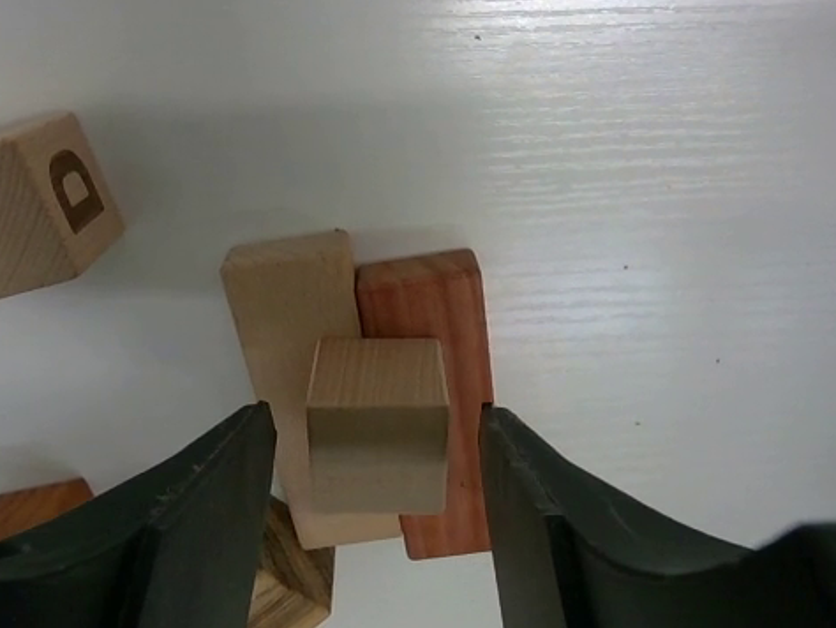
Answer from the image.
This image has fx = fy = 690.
Operator: If fog creeps into the image from the top edge, which of the light tan wooden block located at x=11, y=212 or the tan cube located at x=380, y=392 is swallowed first?
Robot: the light tan wooden block
Operator: To increase the gap between the tan cube located at x=380, y=392 and the light tan wooden block located at x=11, y=212 by moving only the tan cube located at x=380, y=392, do I sweep it right or left in the image?
Robot: right
Operator: Coming at the light tan wooden block located at x=11, y=212 from the same side as the tan cube located at x=380, y=392: is that the left or right in the camera image?
Robot: right
